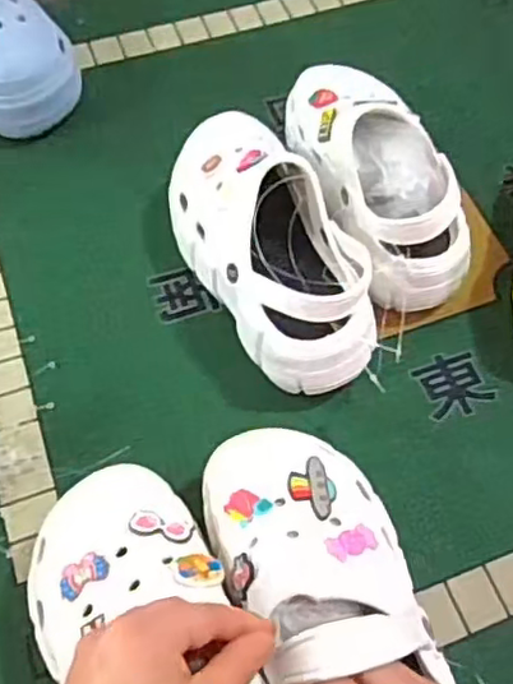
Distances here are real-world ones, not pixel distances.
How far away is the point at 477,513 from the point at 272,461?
165mm

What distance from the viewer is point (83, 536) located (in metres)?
0.483

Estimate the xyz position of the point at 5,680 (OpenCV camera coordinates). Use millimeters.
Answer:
(-161, 222, 512)

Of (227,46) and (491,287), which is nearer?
(491,287)

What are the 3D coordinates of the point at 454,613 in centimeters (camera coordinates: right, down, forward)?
(13.7, 18.7, 50.4)

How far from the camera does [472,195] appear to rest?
0.706 m

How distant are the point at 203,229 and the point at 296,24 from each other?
0.358 metres

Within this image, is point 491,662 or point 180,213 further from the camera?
point 180,213

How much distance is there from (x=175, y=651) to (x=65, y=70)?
1.947 ft

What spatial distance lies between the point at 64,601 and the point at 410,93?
0.606 meters

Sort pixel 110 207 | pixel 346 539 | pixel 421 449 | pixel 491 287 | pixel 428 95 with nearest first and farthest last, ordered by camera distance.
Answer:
pixel 346 539 → pixel 421 449 → pixel 491 287 → pixel 110 207 → pixel 428 95

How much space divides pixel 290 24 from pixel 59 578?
0.642 metres

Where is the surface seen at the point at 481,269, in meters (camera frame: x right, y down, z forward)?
(0.199, -0.063, 0.657)

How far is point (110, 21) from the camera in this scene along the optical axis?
34.37 inches

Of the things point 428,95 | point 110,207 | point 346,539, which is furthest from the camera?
point 428,95

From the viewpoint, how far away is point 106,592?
455mm

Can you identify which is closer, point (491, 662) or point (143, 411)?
point (491, 662)

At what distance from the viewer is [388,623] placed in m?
0.383

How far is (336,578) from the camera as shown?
1.418 ft

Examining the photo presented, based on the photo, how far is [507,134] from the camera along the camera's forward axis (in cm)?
75.3

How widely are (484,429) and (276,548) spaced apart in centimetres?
21.6

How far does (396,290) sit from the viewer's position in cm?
59.7

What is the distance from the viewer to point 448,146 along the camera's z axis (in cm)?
74.4
